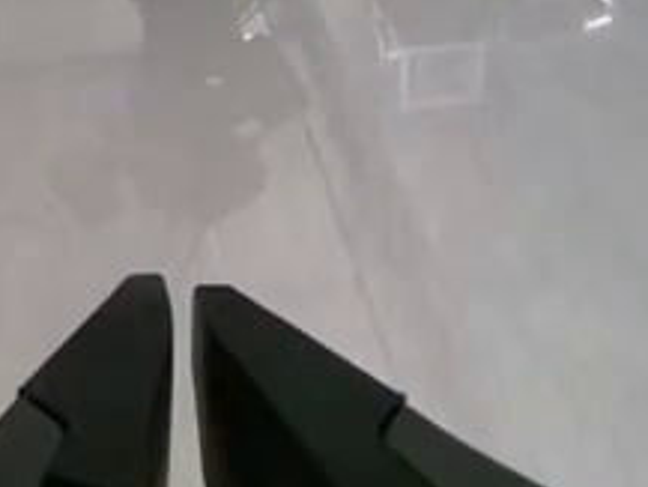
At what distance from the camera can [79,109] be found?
0.357m

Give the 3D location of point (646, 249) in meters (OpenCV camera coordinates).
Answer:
(0.092, 0.001, 0.317)

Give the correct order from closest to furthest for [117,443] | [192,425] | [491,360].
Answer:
1. [117,443]
2. [192,425]
3. [491,360]

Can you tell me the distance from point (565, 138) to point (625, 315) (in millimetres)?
87

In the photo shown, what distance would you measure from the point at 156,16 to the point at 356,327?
20.0 cm

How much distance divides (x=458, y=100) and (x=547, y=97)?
0.105ft

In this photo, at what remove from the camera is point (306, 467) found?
6.7 cm

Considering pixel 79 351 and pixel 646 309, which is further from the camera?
pixel 646 309

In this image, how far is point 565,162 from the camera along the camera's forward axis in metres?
0.349

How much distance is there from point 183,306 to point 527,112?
16.1 cm

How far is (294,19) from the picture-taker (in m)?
0.419

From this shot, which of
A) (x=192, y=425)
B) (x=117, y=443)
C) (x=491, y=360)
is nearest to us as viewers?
(x=117, y=443)

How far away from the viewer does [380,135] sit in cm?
35.5

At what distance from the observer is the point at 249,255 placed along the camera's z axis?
0.300 meters

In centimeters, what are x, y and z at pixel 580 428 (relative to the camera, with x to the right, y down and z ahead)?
(5.9, 4.4, 26.1)

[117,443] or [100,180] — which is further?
[100,180]

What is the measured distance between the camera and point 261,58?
0.393m

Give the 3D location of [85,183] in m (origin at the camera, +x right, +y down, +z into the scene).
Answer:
(-0.081, -0.020, 0.322)

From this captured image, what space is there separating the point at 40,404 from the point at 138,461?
0.46 inches

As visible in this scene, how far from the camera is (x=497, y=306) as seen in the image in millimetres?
292

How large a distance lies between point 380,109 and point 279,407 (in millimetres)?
300

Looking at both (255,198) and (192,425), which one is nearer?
(192,425)

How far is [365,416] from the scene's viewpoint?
2.97 inches
